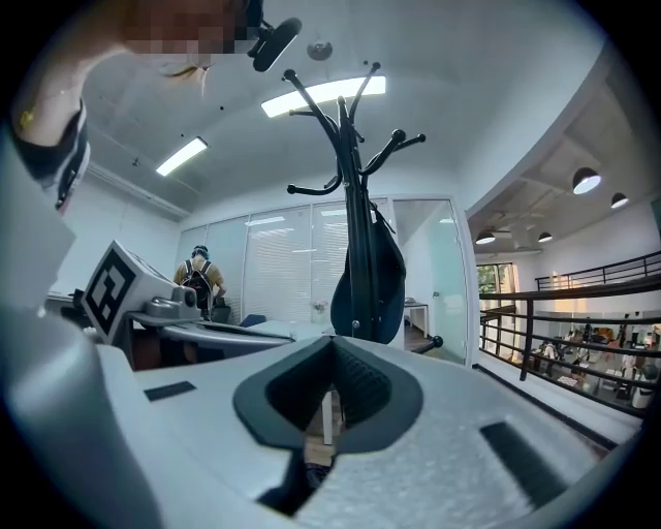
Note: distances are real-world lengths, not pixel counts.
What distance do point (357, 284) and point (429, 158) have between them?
287.1 centimetres

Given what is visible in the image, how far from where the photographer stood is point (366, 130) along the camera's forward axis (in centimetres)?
204.2

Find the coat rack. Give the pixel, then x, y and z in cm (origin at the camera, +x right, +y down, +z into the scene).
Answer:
(351, 154), at (3.8, -22.7, 29.3)

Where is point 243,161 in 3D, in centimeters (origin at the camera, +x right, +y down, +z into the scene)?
(-176.5, -193.2, 248.4)

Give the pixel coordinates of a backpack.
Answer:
[196,279]

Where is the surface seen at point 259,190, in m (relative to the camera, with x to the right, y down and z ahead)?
(-1.296, -1.228, 2.442)

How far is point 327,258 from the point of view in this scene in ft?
6.49

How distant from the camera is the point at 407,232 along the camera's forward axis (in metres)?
2.48

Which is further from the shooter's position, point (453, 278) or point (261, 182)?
point (261, 182)

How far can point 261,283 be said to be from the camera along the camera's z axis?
6.865 feet

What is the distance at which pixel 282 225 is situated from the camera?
2.21 m

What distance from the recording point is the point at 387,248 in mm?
298

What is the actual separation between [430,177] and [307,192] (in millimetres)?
2514

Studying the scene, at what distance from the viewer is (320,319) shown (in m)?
1.77

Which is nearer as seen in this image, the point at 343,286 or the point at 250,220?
the point at 343,286

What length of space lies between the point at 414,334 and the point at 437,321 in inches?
40.13

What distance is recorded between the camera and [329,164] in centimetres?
228.7

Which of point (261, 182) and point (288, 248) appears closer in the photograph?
point (288, 248)

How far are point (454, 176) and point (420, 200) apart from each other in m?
0.82
